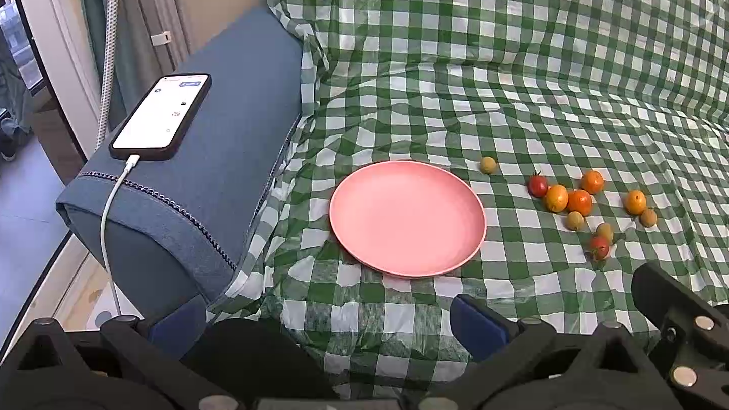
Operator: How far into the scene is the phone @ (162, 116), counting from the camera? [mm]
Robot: 380mm or so.
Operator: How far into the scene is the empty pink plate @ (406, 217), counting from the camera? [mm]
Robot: 490mm or so.
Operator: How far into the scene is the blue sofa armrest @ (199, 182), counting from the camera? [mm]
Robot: 359mm or so.
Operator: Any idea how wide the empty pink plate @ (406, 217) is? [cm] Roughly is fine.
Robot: I'd estimate 20cm.
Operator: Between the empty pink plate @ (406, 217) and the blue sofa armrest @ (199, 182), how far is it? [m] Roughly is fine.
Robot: Just about 0.27m.
